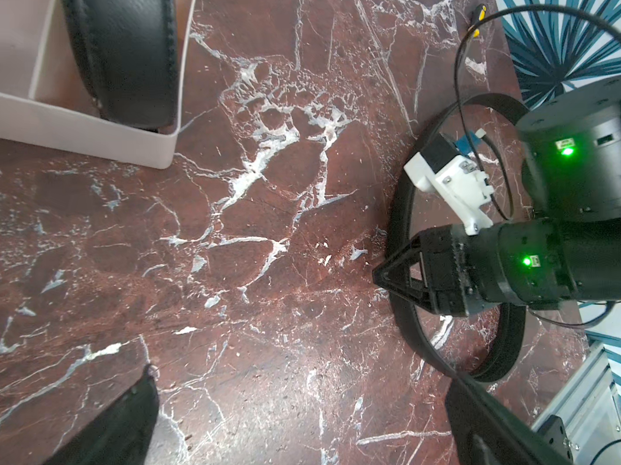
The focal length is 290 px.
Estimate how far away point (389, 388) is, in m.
0.318
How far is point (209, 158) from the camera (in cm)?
26.0
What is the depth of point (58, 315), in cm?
19.9
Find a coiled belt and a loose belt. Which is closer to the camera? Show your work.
Coiled belt: pixel (120, 40), depth ≈ 12.1 cm
Loose belt: pixel (508, 350), depth ≈ 40.7 cm
Depths: 12.1 < 40.7
Closer: coiled belt
